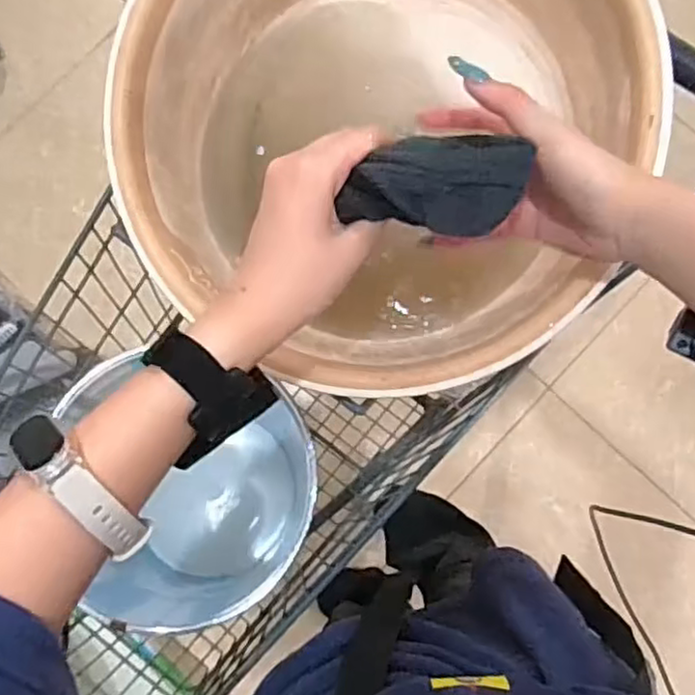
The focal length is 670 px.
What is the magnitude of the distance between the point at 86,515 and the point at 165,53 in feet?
1.087

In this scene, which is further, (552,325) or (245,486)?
(245,486)

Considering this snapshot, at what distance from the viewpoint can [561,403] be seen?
1.326 m

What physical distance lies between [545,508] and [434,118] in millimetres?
1074

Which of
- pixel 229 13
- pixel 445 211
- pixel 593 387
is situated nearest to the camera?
pixel 445 211

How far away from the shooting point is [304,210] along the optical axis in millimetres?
334

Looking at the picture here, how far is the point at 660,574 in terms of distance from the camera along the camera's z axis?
1.282 metres

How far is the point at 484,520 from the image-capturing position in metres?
1.325

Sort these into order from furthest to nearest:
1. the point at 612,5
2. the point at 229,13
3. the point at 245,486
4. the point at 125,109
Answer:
1. the point at 245,486
2. the point at 229,13
3. the point at 125,109
4. the point at 612,5

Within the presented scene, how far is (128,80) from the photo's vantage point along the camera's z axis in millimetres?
445

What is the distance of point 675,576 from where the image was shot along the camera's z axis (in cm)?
128.0

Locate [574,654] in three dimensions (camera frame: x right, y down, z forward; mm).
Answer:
(144, 194, 432)

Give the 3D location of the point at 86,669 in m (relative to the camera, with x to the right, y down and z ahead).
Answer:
(-0.270, 0.332, 0.706)

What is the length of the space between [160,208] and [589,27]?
1.027 ft

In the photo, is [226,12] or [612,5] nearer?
[612,5]

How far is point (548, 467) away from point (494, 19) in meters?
1.001

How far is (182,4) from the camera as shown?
0.456 m

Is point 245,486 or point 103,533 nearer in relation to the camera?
point 103,533

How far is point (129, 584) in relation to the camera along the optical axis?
0.651 m

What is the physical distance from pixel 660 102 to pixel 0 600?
41.7 centimetres

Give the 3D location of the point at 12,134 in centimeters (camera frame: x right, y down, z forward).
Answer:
(-72.8, -46.4, 144.2)

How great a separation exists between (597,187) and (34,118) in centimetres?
142.5

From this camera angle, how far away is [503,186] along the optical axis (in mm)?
333
